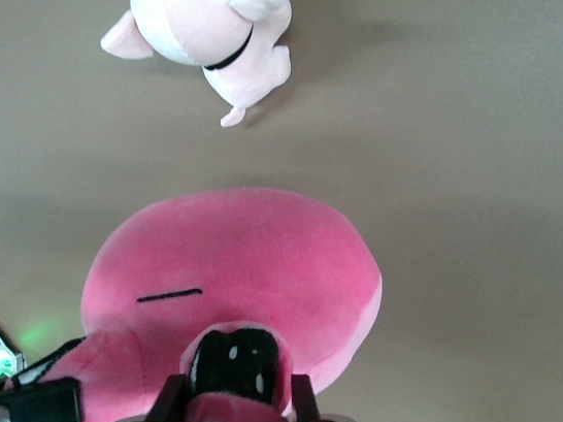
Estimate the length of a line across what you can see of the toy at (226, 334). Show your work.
Real size ≈ 14.6 cm
Edge pixels: (89, 275), (332, 381)
Apparent size = √((332 − 89)² + (381 − 275)²) = 265 px
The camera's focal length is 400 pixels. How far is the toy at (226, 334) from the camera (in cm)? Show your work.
Depth = focal length × real size ÷ apparent size = 400 × 14.6 ÷ 265 = 22.0 cm
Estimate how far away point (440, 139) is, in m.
0.42
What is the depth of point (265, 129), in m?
0.49
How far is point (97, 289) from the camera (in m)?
0.21
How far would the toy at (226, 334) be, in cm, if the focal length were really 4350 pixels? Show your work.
Depth = focal length × real size ÷ apparent size = 4350 × 14.6 ÷ 265 = 239.7 cm
